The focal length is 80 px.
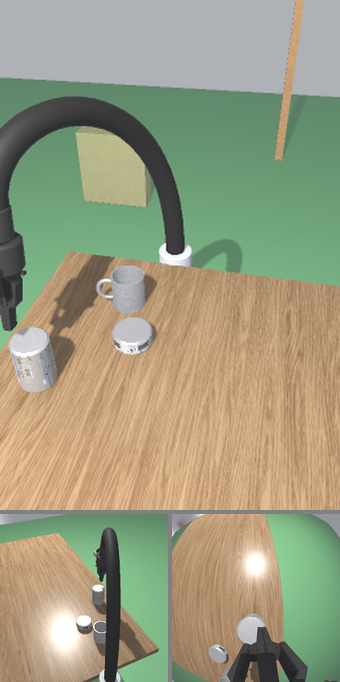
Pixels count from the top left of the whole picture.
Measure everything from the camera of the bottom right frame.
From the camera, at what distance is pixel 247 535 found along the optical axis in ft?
1.093

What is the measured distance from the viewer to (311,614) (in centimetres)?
101.0

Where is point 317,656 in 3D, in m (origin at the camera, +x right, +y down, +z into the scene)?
(1.224, 1.153, 0.895)

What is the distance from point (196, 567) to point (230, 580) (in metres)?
0.238

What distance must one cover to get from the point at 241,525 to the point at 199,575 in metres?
0.401

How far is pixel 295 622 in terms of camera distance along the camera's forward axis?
1002 millimetres

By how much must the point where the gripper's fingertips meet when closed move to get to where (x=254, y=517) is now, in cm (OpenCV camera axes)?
(-2.1, -66.8, 23.4)

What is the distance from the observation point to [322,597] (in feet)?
3.409

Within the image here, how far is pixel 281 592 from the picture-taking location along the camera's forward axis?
0.292m

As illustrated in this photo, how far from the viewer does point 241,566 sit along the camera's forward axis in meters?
0.307

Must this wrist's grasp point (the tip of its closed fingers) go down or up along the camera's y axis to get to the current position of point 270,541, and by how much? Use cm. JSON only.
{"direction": "up", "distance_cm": 34.9}

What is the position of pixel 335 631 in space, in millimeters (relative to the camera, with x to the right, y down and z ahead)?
(1717, 719, 944)

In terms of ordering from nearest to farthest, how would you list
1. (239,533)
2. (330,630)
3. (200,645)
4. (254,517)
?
(200,645) < (239,533) < (254,517) < (330,630)

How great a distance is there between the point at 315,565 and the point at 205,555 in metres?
1.676

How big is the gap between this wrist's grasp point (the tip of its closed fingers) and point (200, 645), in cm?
35.0

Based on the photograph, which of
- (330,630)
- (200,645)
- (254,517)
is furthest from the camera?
(330,630)

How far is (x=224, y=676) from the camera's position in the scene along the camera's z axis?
0.597ft

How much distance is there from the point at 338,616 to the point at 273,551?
1.912 meters

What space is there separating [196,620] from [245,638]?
0.905 ft

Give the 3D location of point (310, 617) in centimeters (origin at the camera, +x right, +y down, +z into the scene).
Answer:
(86.1, 30.0, 100.5)

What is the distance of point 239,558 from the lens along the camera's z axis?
313 mm

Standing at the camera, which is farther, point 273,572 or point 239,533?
point 239,533

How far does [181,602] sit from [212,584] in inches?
9.25

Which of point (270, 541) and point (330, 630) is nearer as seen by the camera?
point (270, 541)

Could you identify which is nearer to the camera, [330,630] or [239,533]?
[239,533]

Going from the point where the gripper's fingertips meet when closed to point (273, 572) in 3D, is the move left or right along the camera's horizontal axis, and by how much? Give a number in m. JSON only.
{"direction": "right", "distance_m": 0.061}

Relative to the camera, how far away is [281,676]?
87.0 cm
